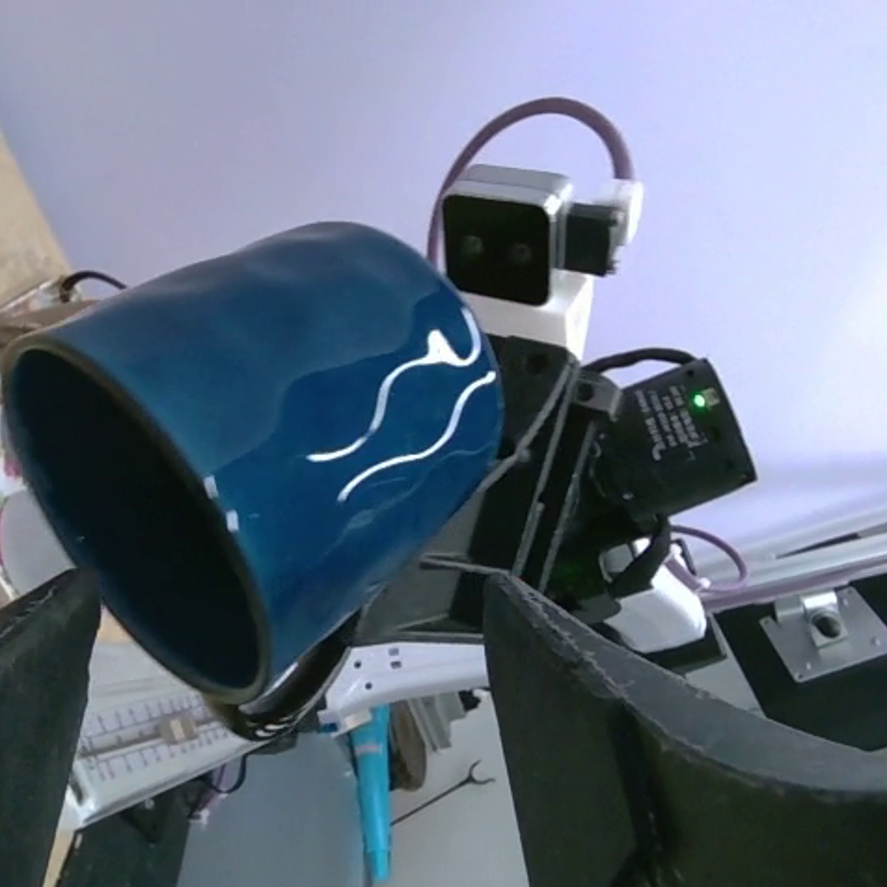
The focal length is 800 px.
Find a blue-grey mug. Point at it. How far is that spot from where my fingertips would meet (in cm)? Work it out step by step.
Where the fingertips would meet: at (289, 586), depth ~ 14.8 cm
Blue-grey mug: at (252, 410), depth ~ 14.0 cm
Ahead = object depth - fingertip depth = 14.0 - 14.8 = -0.8 cm
Right of the fingertips ~ -0.6 cm
Down from the fingertips ~ -3.2 cm
Distance = sqrt(ahead**2 + right**2 + down**2) = sqrt((-0.8)**2 + (-0.6)**2 + (-3.2)**2) = 3.4 cm
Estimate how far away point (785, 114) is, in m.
0.705
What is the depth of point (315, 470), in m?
0.145
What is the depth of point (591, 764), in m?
0.088
